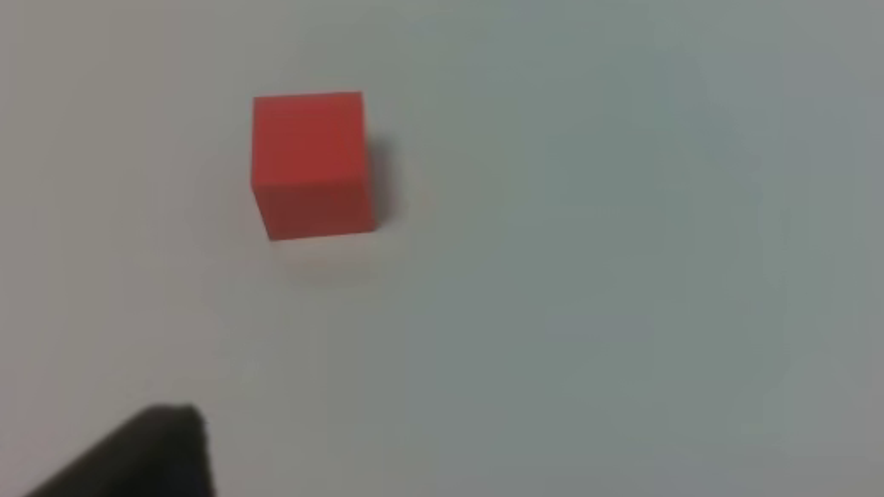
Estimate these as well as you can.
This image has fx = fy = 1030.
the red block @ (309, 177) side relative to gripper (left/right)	left
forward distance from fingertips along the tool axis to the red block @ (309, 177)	24.6 centimetres
